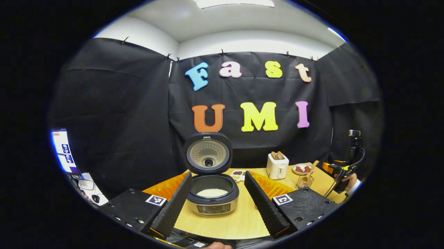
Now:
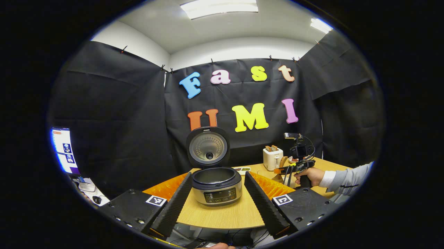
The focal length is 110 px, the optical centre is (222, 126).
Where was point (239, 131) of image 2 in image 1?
[245, 130]
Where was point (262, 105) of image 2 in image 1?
[274, 104]
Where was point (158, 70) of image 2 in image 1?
[163, 59]
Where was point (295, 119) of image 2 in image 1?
[307, 124]
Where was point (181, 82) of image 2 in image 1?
[187, 72]
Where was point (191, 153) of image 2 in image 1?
[188, 159]
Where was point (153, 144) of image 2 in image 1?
[153, 138]
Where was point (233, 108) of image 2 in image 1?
[241, 105]
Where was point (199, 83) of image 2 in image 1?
[206, 75]
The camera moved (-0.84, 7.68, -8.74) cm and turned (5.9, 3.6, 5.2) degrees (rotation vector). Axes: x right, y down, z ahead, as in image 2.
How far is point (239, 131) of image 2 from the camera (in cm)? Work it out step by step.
In image 1: (245, 130)
Lens distortion: small
With the camera's turn undone = (245, 130) rotated by (-5.9, -3.6, -5.2) degrees = (239, 140)
Shift in y = 140 - 131 = 9 px, too small to triangulate
Depth by eye ≈ 107.4 cm
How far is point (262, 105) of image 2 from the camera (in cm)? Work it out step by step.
In image 1: (274, 104)
Lens distortion: too large to triangulate
Depth by eye ≈ 107.4 cm
